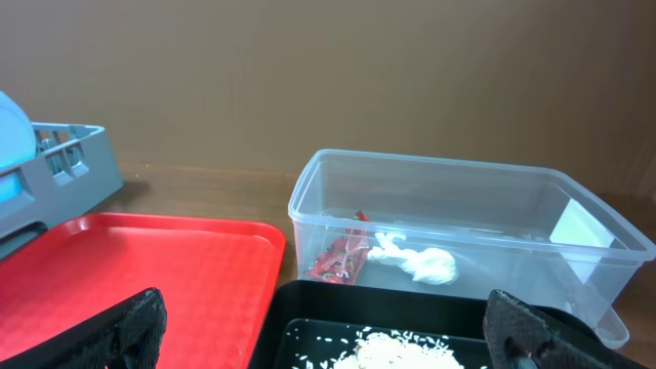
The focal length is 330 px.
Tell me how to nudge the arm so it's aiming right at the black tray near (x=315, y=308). 1.0 centimetres to the left, 16.8 centimetres down
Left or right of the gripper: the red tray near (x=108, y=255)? Left
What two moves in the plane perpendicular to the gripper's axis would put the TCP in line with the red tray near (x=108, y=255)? 25.9 centimetres to the left, 17.0 centimetres down
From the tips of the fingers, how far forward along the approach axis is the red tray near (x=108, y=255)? 24.8 centimetres
